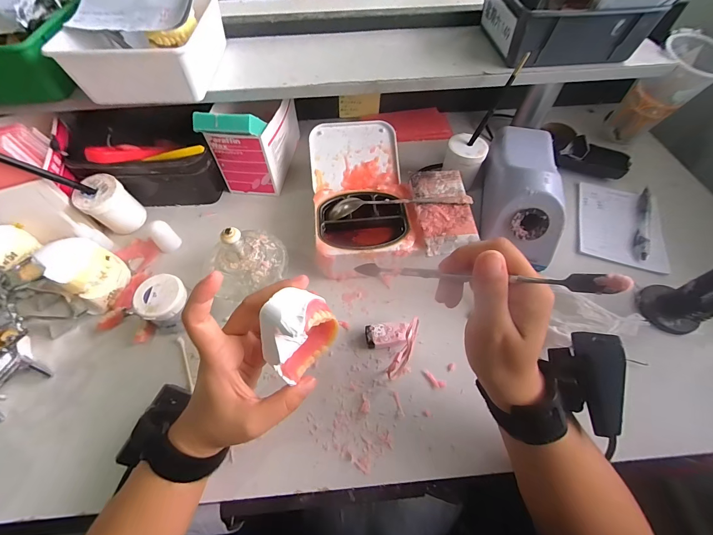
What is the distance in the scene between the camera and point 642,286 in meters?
0.380

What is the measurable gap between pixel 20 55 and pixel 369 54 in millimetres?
398

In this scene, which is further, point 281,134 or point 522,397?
point 281,134

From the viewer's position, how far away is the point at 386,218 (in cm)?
39.1

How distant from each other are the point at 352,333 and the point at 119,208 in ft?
1.143

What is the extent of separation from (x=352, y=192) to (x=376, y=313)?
0.530 feet

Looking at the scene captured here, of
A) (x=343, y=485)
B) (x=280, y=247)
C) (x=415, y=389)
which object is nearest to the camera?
(x=343, y=485)

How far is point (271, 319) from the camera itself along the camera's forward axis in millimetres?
209

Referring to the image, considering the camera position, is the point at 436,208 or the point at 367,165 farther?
the point at 367,165

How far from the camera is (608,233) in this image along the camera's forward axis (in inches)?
16.81

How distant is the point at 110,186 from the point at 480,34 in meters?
0.556

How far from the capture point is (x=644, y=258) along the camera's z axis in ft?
1.285

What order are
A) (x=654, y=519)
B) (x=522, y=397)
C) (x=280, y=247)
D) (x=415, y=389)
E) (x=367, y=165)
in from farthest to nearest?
(x=654, y=519), (x=367, y=165), (x=280, y=247), (x=415, y=389), (x=522, y=397)

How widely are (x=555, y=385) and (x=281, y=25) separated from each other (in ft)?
1.829

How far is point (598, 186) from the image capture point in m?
0.468

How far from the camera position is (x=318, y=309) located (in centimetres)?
22.8

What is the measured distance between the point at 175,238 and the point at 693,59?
0.737 metres

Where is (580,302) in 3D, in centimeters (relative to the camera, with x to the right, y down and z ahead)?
(24.4, 3.8, 34.4)

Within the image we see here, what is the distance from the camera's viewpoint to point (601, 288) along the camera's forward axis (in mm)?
161

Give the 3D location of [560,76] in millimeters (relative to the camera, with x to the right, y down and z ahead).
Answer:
(263, -247, 407)

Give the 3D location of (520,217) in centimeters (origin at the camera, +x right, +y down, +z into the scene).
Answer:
(18.8, -5.7, 36.3)

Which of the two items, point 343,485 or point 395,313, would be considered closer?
point 343,485

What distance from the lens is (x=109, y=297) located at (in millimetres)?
382
